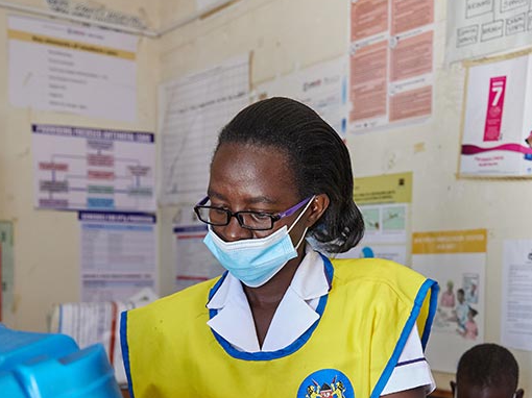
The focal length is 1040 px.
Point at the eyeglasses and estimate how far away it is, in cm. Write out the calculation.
Pixel: (242, 216)
Opposite edges: (194, 215), (306, 204)
Apparent span = sqrt((306 - 194)^2 + (215 - 204)^2) = 113 px
True span ≈ 14.5 cm
Distance from the camera = focal length * true span / apparent span = 1040 * 14.5 / 113 = 133.5 cm
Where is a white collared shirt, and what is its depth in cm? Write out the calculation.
Pixel: (300, 322)
Opposite edges: (214, 293), (431, 370)
Apparent span = sqrt((431 - 214)^2 + (370 - 293)^2) = 230 px
True span ≈ 29.8 cm
Distance from the camera = focal length * true span / apparent span = 1040 * 29.8 / 230 = 134.7 cm
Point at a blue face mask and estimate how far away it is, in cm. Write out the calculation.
Pixel: (255, 254)
Opposite edges: (214, 257), (303, 241)
Apparent span = sqrt((303 - 214)^2 + (257 - 241)^2) = 90 px
True span ≈ 11.7 cm
Distance from the camera = focal length * true span / apparent span = 1040 * 11.7 / 90 = 135.2 cm
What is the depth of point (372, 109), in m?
2.672
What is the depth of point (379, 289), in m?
1.350
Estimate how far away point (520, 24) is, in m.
2.234
